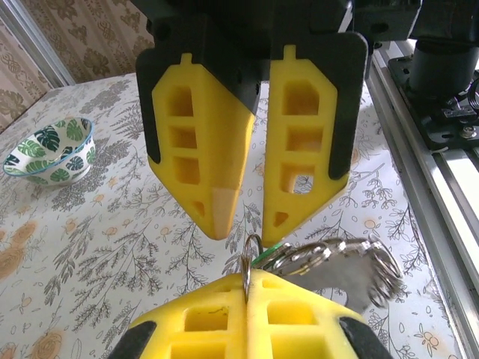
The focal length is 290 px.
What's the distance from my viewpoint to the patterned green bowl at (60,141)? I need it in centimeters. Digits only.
44.1

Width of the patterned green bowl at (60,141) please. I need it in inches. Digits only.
4.7

